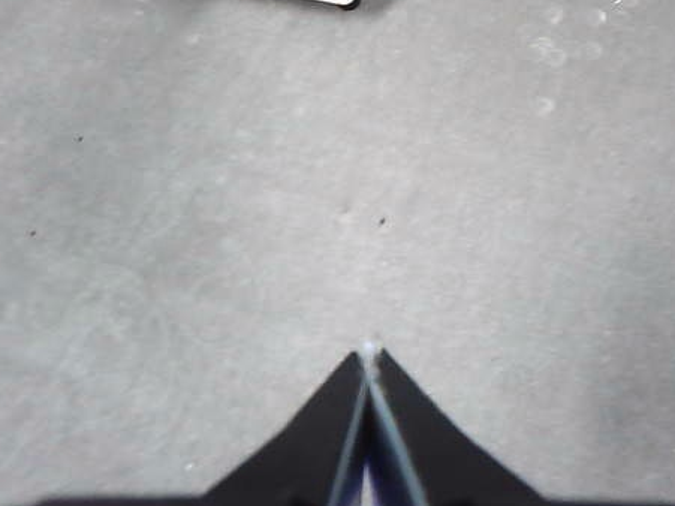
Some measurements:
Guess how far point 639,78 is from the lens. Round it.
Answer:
Close to 16 in.
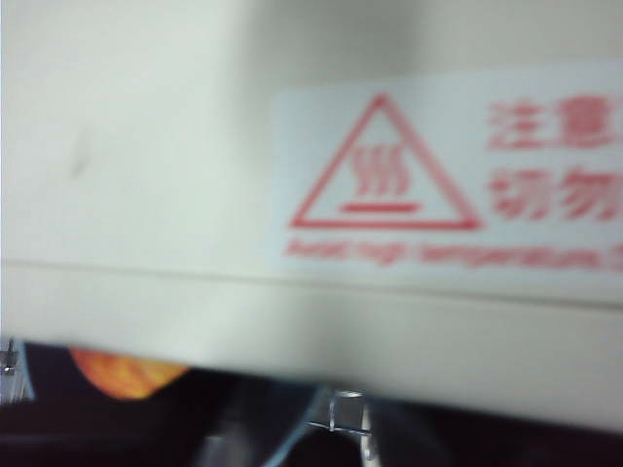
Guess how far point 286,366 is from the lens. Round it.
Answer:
Close to 3 in.
